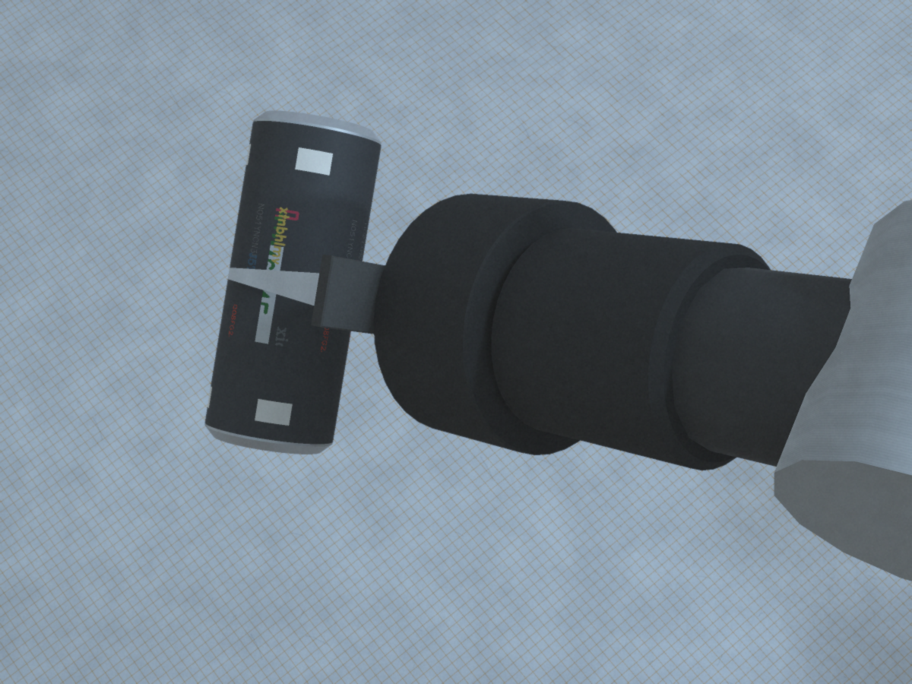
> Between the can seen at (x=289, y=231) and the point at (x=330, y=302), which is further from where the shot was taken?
The farther one is the can seen at (x=289, y=231).
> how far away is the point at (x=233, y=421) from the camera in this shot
The camera is 511 mm from the point at (x=233, y=421).
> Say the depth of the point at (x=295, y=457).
Maybe 1480 mm.
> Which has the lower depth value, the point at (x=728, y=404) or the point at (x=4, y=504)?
The point at (x=728, y=404), by the look of it.
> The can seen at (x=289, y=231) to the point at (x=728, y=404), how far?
It's about 219 mm.
